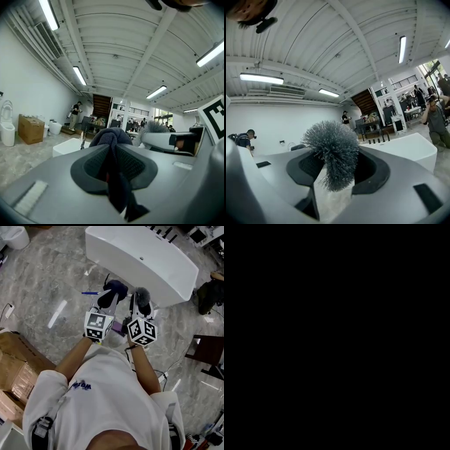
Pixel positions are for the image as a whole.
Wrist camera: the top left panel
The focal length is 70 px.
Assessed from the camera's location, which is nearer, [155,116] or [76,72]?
[76,72]

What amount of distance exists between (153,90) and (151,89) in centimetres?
13.2

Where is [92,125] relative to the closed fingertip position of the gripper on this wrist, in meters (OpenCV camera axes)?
(-0.988, 0.635, 3.182)

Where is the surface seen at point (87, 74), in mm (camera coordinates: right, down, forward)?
(-968, -1475, 2283)

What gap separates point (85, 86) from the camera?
3464 mm

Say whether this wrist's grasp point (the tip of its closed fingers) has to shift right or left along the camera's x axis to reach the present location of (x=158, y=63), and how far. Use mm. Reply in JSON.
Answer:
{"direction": "right", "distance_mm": 1264}

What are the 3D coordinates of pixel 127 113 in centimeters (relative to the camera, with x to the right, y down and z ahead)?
(87.6, 6.4, 376.9)

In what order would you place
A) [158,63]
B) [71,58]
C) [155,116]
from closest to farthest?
[158,63] < [71,58] < [155,116]

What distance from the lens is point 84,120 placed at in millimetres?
3505

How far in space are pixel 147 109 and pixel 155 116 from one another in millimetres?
890

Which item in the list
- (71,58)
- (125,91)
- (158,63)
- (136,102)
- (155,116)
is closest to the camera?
(158,63)

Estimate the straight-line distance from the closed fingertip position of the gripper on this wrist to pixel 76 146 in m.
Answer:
1.281

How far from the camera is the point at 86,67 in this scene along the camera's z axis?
1911mm

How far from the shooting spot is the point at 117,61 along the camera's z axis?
5.476ft

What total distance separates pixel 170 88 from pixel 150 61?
5.506 feet

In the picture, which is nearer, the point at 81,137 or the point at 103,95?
the point at 81,137

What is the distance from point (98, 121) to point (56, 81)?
2.858 m

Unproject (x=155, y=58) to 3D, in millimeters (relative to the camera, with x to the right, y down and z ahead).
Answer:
(1115, -1370, 1207)

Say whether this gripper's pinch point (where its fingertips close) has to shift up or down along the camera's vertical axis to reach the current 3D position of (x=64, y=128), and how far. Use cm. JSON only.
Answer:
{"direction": "down", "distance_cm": 81.4}

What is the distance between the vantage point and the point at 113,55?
4.822ft

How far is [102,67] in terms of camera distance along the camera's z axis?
2.015 metres

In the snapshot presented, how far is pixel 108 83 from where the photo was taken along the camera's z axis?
9.800ft

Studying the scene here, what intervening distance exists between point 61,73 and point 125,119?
148.95 inches

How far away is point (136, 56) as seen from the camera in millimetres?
1350

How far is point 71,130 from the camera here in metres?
3.170

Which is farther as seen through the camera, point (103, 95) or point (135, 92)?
point (103, 95)

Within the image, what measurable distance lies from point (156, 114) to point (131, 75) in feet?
12.985
